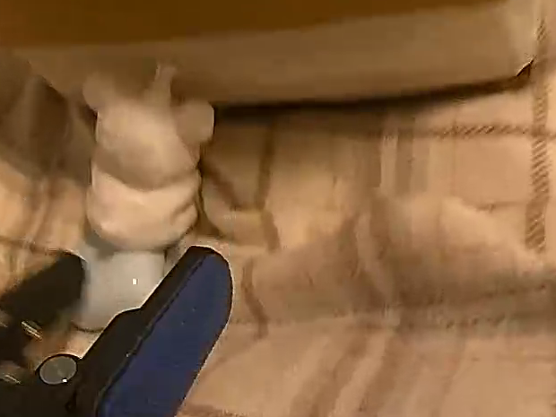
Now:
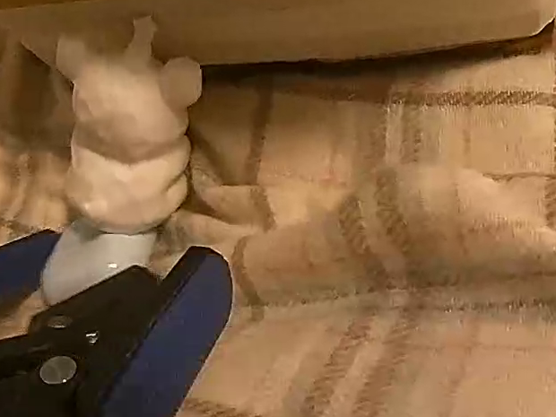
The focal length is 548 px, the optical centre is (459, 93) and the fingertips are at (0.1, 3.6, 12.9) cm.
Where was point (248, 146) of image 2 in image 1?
[256, 176]
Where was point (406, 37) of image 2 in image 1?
[397, 78]
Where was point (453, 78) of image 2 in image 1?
[440, 115]
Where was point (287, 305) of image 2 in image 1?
[290, 321]
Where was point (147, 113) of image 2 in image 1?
[164, 146]
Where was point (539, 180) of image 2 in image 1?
[518, 206]
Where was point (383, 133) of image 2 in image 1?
[378, 164]
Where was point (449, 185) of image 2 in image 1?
[436, 211]
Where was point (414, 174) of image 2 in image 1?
[405, 202]
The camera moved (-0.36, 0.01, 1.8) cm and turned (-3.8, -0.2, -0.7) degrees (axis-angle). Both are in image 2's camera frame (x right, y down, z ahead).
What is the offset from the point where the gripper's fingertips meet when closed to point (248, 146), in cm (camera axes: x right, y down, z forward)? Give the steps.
Match in image 1: (256, 176)
Lens distortion: too large to triangulate
Depth ≈ 18.0 cm
Right of the camera ≈ -7.3 cm
Down from the camera ≈ 1.9 cm
From the fingertips = (right, down, depth) − fingertips = (-7.3, 1.9, 18.0) − (0.1, 3.6, 12.9) = (-7.4, -1.7, 5.1) cm
Between the fingers? no
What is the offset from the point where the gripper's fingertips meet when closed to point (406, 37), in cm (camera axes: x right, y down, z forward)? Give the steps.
Match in image 1: (397, 78)
Lens distortion: small
With the camera's turn undone = (397, 78) rotated by (3.8, 0.2, 0.7) degrees = (399, 41)
Disparity in x = 399 − 406 = -7 px, too small to triangulate
Depth ≈ 16.4 cm
Right of the camera = (x − centre x) × depth / focal length = (406 − 459) × 16.4 / 548 = -1.6 cm
Down from the camera = (y − centre y) × depth / focal length = (37 − 93) × 16.4 / 548 = -1.7 cm
From the fingertips = (right, down, depth) − fingertips = (-1.6, -1.7, 16.4) − (0.1, 3.6, 12.9) = (-1.7, -5.3, 3.5) cm
Between the fingers? no
